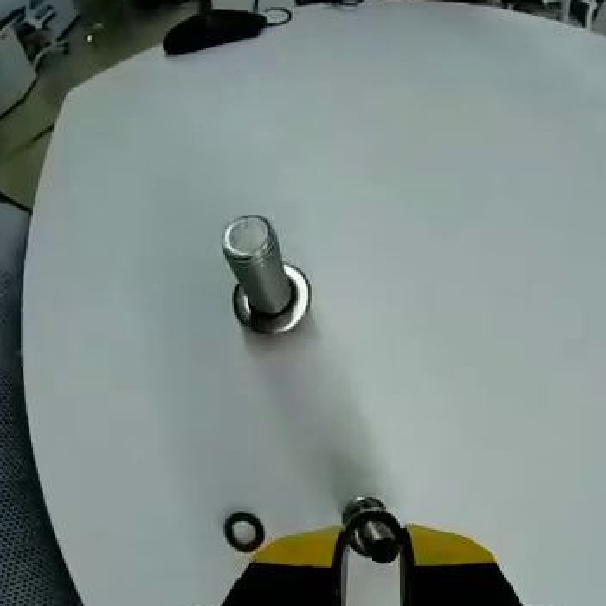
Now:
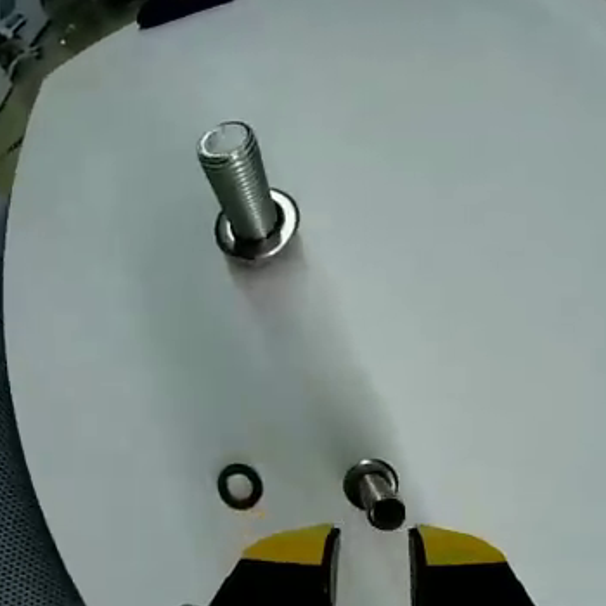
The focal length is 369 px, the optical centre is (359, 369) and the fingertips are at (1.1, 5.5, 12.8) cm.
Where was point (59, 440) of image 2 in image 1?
[73, 472]
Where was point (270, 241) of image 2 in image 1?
[285, 317]
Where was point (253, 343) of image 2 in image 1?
[264, 407]
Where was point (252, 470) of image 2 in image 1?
[256, 518]
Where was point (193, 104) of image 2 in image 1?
[211, 148]
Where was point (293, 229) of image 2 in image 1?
[306, 305]
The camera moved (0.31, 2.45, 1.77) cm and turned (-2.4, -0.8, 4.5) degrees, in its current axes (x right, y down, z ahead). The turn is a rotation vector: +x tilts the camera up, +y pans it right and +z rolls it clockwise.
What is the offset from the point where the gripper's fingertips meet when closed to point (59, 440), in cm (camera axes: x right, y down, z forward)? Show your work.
In image 1: (73, 472)
Lens distortion: too large to triangulate
Depth by eye ~ 13.4 cm
Right of the camera ~ -14.8 cm
Down from the camera ~ 3.5 cm
Offset = (right, down, depth) - fingertips = (-14.8, 3.5, 13.4) - (1.1, 5.5, 12.8) = (-15.9, -2.0, 0.6) cm
Is that point where the fingertips would close? no
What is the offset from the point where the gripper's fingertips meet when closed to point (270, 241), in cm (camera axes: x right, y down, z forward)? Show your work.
In image 1: (285, 317)
Lens distortion: too large to triangulate
Depth by eye ~ 13.9 cm
Right of the camera ~ -3.6 cm
Down from the camera ~ -5.2 cm
Offset = (right, down, depth) - fingertips = (-3.6, -5.2, 13.9) - (1.1, 5.5, 12.8) = (-4.7, -10.7, 1.1) cm
Is that point where the fingertips would close? no
